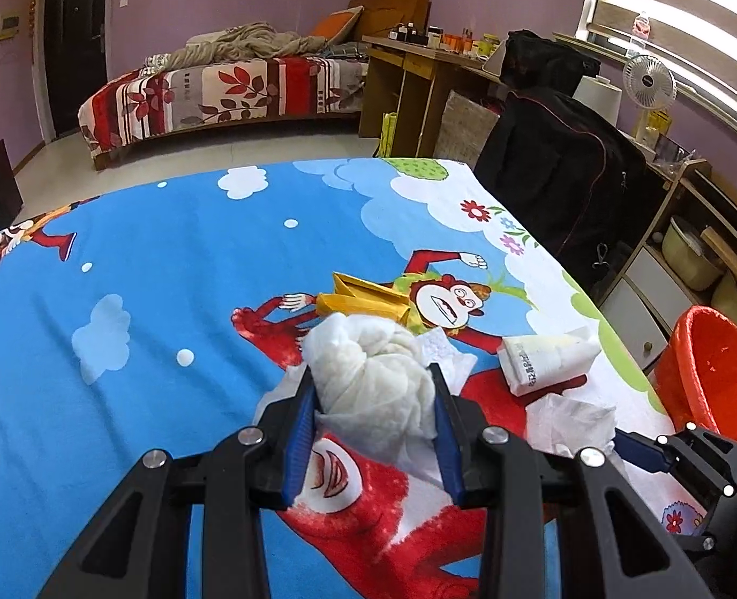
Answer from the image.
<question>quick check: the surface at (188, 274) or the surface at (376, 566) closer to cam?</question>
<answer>The surface at (376, 566)</answer>
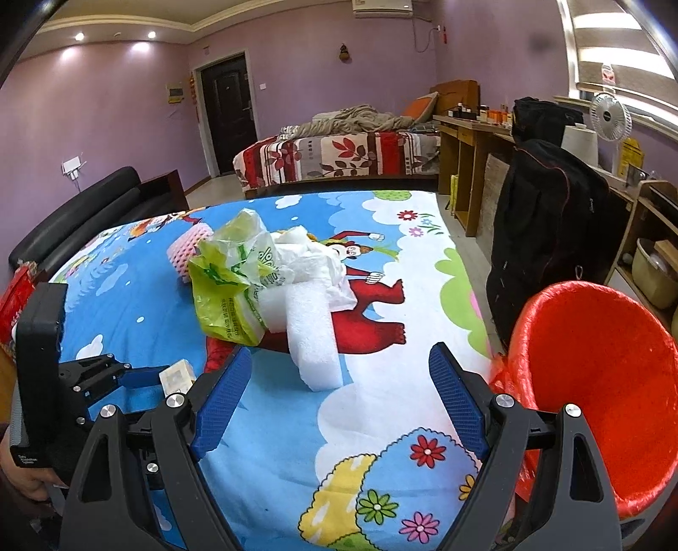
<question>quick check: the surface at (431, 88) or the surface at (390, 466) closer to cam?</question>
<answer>The surface at (390, 466)</answer>
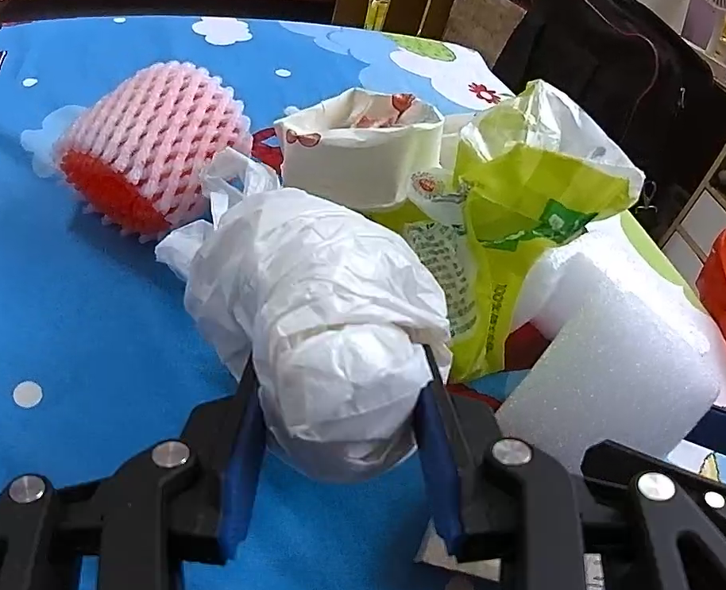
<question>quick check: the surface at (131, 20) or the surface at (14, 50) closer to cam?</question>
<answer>The surface at (14, 50)</answer>
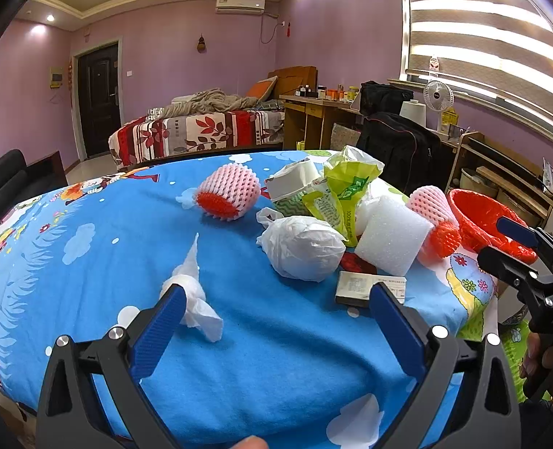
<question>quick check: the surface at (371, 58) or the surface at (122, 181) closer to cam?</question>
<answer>The surface at (122, 181)</answer>
